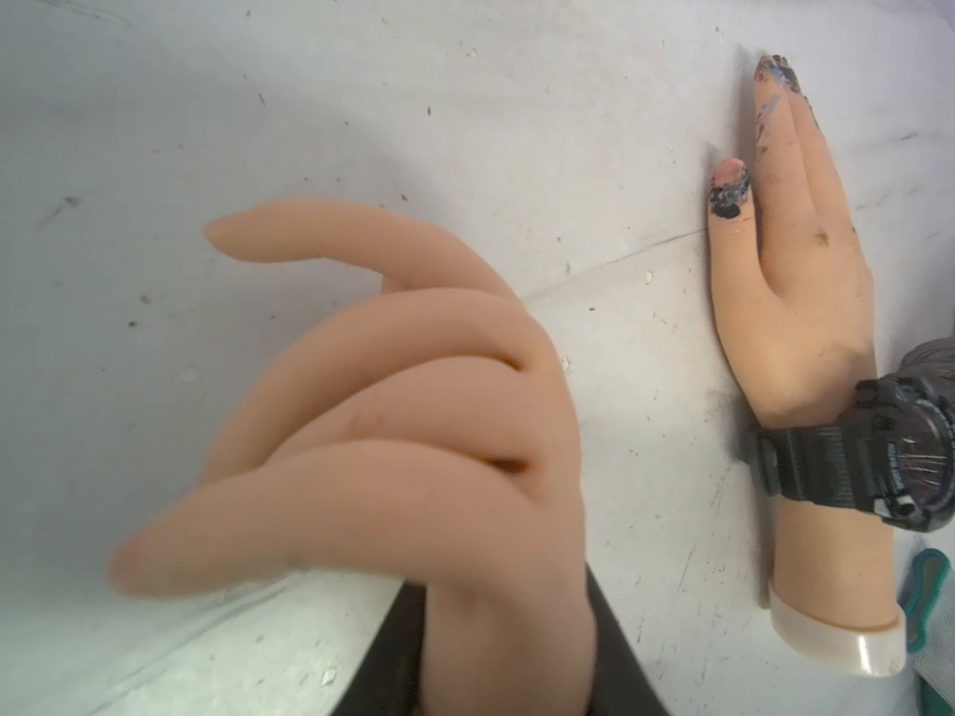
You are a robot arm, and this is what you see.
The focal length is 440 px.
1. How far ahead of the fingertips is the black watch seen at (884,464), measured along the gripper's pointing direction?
58 millimetres
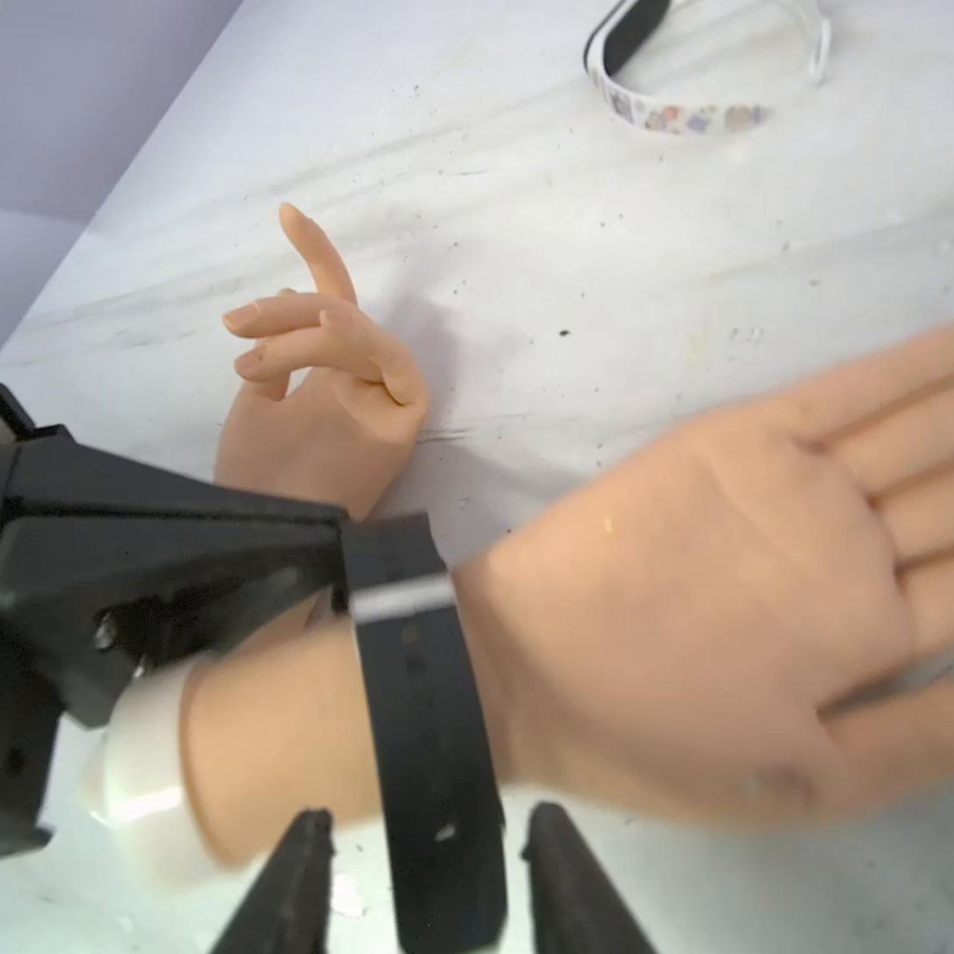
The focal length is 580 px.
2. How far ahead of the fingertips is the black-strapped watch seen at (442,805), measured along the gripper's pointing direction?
8 millimetres
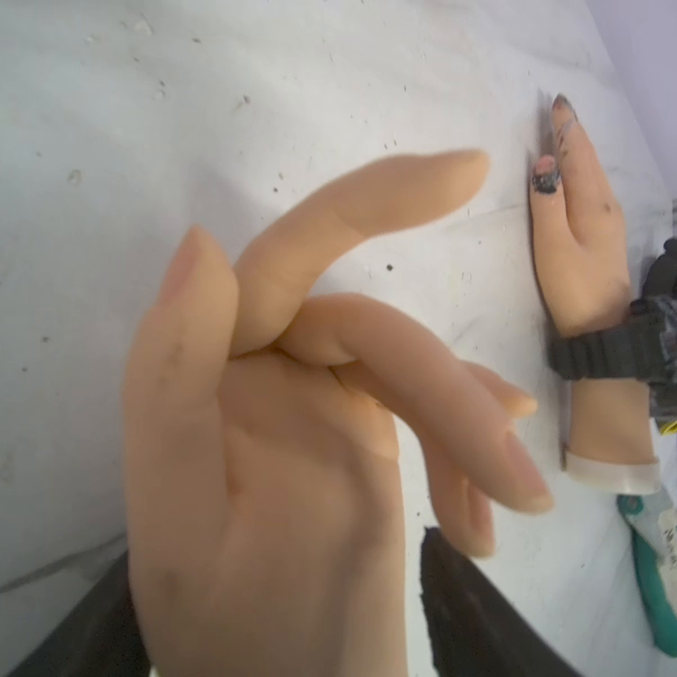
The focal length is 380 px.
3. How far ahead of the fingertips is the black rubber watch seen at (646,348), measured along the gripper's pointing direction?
128 millimetres
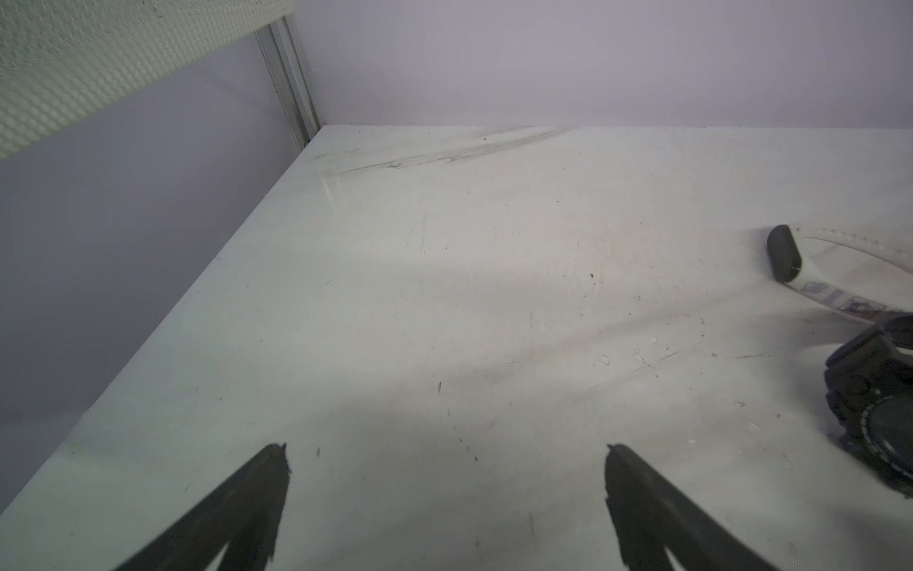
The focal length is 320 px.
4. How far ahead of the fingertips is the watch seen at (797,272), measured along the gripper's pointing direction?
120 millimetres
